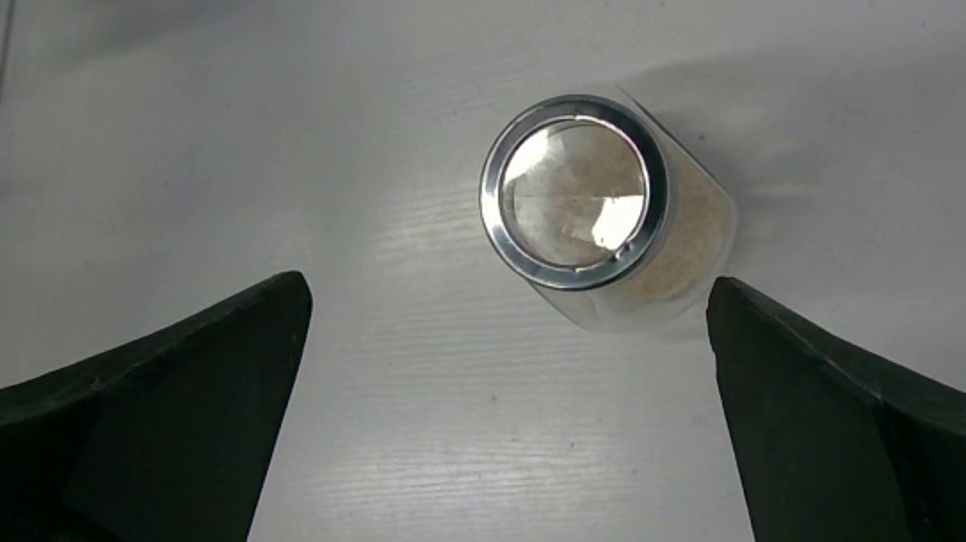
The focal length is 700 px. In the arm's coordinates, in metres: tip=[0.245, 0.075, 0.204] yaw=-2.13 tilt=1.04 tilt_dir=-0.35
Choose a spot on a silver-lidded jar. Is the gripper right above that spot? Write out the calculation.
Silver-lidded jar: pixel (600, 208)
Spot straight below the gripper: (615, 293)
Error right in the picture: about -0.003 m
Error up in the picture: about 0.029 m
Picture right, in the arm's axes = (cos(yaw), sin(yaw)) = (cos(-2.13), sin(-2.13)) = (-0.531, -0.848)
Picture up, in the arm's axes = (-sin(yaw), cos(yaw)) = (0.848, -0.531)
Move = error right * picture right + error up * picture up = -0.003 * (-0.531, -0.848) + 0.029 * (0.848, -0.531) = (0.026, -0.013) m
Goal = tip + move = (0.245, 0.075) + (0.026, -0.013) = (0.271, 0.062) m
Distance to move = sqrt(0.026^2 + (-0.013)^2) = 0.029 m
Lined up (within 0.02 m)? 0.029 >= 0.02, so no
